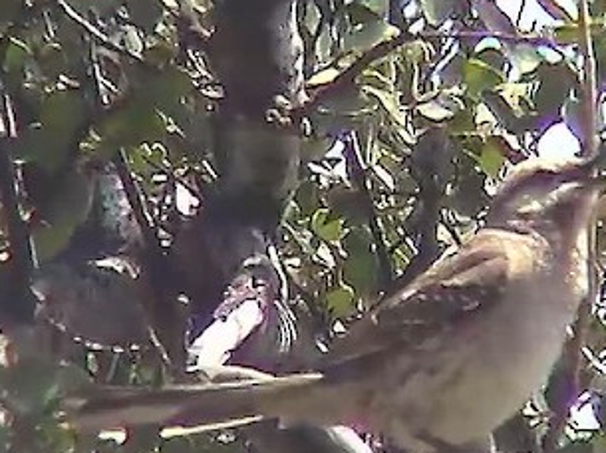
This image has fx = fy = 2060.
In this image, the depth of the bird is roughly 90 cm.
The real-world width of the bird is close to 8 cm.
